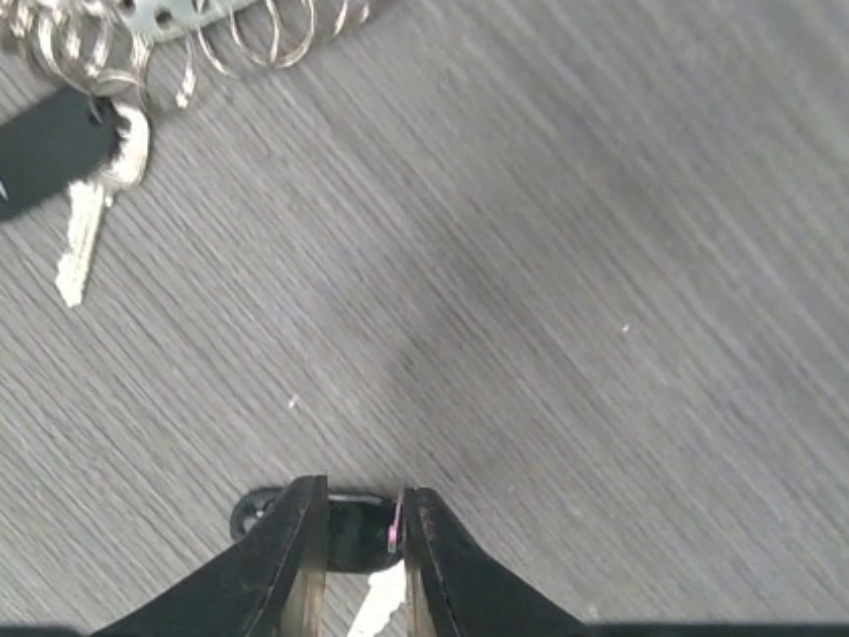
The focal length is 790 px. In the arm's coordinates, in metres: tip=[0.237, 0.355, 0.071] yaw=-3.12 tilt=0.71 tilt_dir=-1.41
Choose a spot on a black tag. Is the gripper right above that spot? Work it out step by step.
Black tag: at (59, 138)
Going straight down, the gripper lands at: (391, 438)
Offset right in the picture ≈ -0.083 m
Offset up in the picture ≈ 0.075 m
Picture right, in the arm's axes = (cos(yaw), sin(yaw)) = (cos(-3.12), sin(-3.12)) = (-1.000, -0.022)
Picture up, in the arm's axes = (-sin(yaw), cos(yaw)) = (0.022, -1.000)
Move = offset right × picture right + offset up × picture up = -0.083 × (-1.000, -0.022) + 0.075 × (0.022, -1.000) = (0.085, -0.073) m
Target = tip + move = (0.237, 0.355) + (0.085, -0.073) = (0.322, 0.282) m
Length of the move = √(0.085² + (-0.073)²) = 0.112 m
Lined up (within 0.02 m)? 0.112 ≥ 0.02, so no
